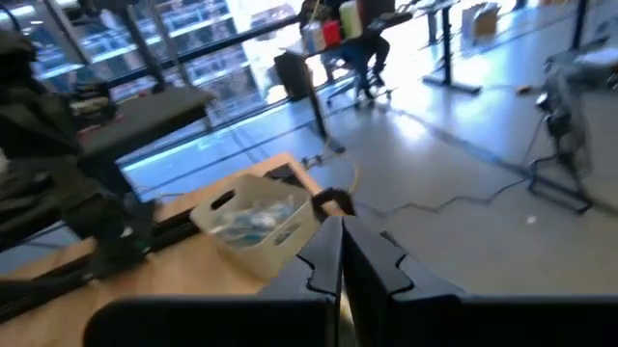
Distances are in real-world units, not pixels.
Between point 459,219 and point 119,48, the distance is 3.361 m.
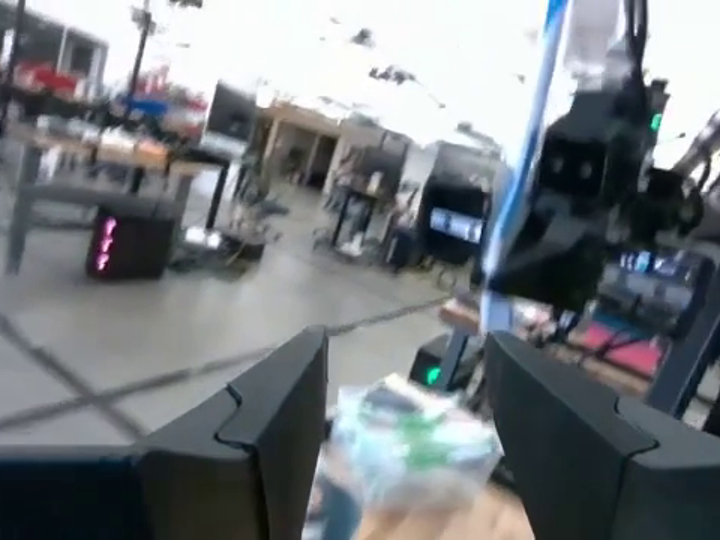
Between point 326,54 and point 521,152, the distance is 5.510 m.
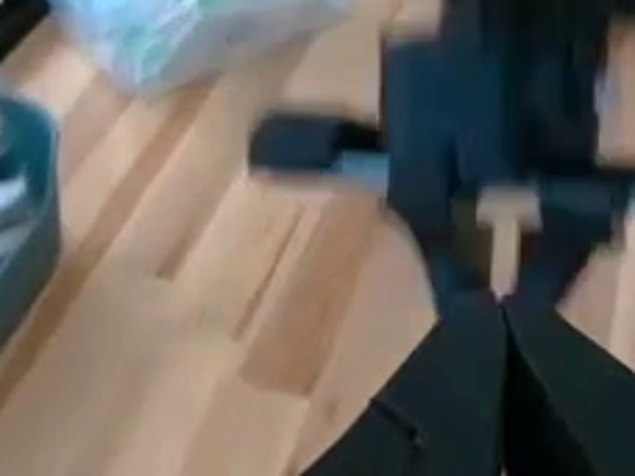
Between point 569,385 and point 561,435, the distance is 0.007 m.
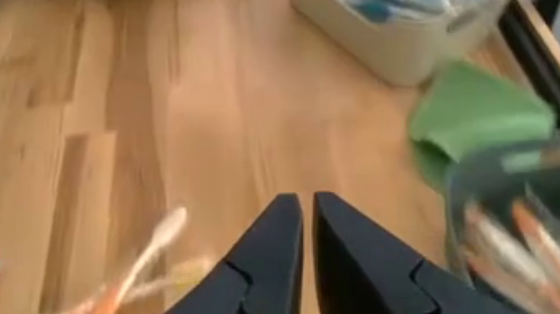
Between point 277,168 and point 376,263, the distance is 0.352 m.
